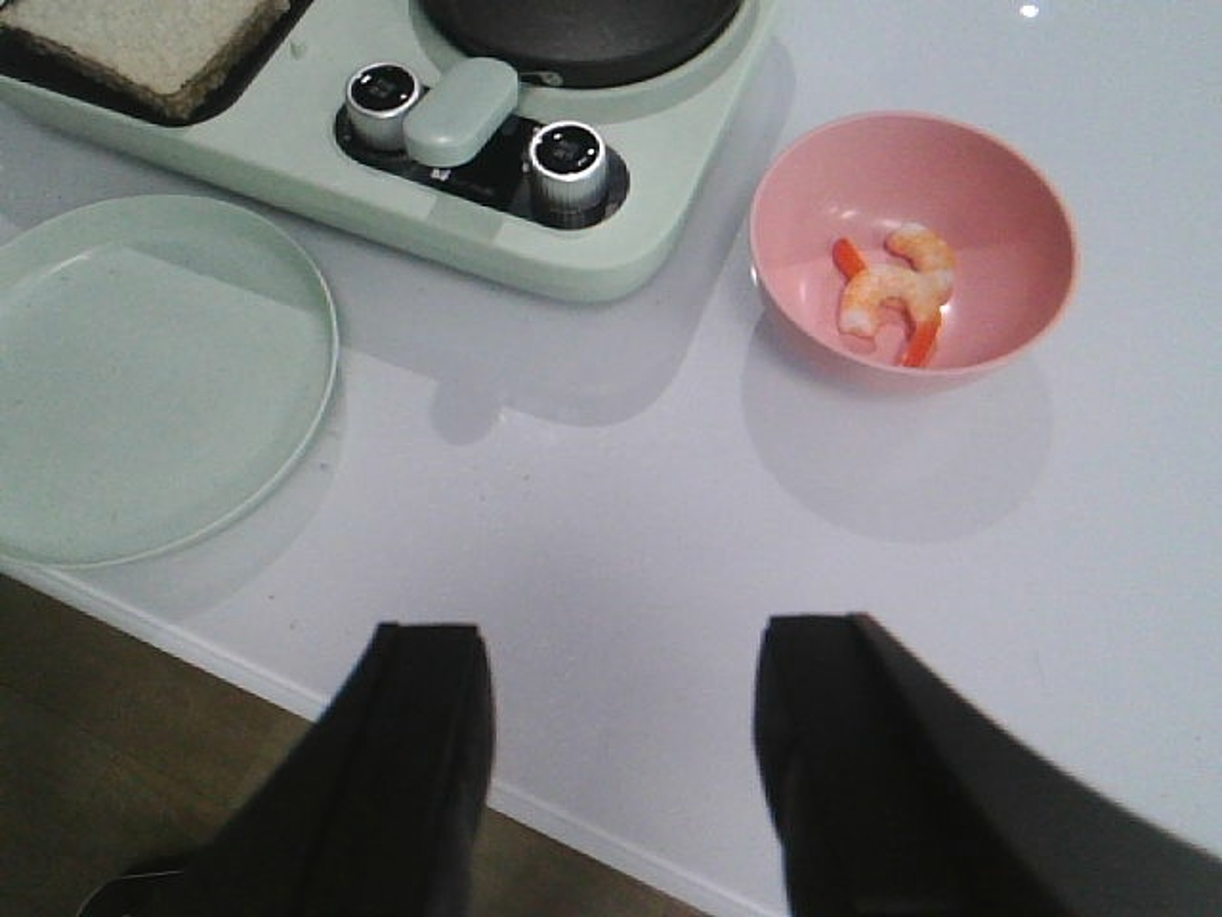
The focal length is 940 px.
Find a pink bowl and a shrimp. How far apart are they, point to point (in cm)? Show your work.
Pink bowl: at (867, 172), depth ≈ 43.2 cm
Shrimp: at (923, 287), depth ≈ 42.4 cm
Difference in the image plane ≈ 5.8 cm
Depth difference = 43.2 − 42.4 = 0.8 cm
Straight-line distance = √(difference in the image plane² + depth difference²) = √(5.8² + 0.8²) = 5.9 cm
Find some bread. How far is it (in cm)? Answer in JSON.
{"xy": [163, 52], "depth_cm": 41.6}
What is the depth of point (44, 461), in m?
0.407
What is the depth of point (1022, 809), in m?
0.076
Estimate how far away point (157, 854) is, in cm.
105.6
